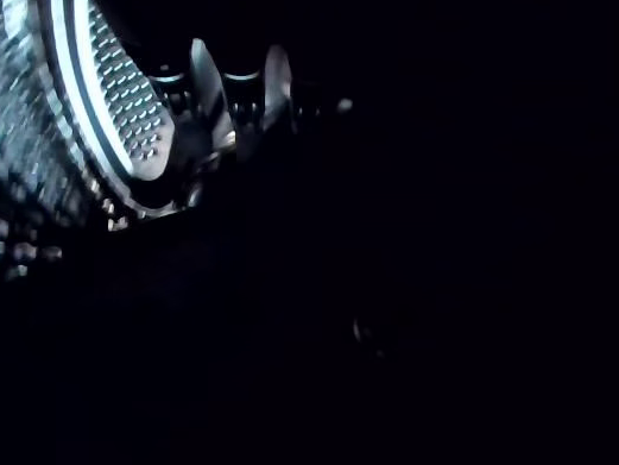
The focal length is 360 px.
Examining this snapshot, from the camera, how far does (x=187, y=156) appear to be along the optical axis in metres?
0.09

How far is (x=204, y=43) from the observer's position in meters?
0.06

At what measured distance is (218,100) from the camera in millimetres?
77

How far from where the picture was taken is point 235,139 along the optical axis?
83 mm

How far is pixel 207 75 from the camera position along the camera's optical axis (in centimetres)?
7.2

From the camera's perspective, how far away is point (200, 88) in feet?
0.24

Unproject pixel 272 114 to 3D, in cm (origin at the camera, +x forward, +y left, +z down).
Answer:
(7.3, 0.8, -2.4)

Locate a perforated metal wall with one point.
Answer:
(130, 99)

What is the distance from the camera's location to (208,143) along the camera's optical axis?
0.276 feet

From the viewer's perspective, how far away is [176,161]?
3.71 inches

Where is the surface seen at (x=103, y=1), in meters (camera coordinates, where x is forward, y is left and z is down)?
(0.056, 0.032, -0.036)
